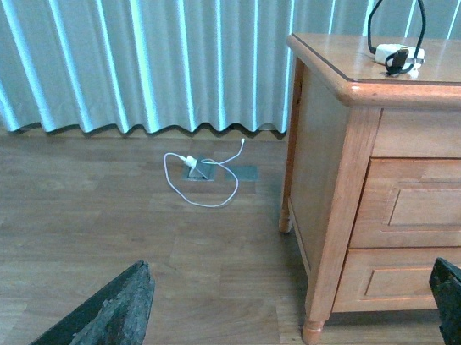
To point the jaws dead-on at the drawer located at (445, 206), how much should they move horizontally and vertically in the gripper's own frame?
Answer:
Right by 10.2 inches, then down by 6.4 inches.
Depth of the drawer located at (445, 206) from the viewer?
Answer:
18.4 inches.
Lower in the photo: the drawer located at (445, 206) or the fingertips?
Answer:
The fingertips.
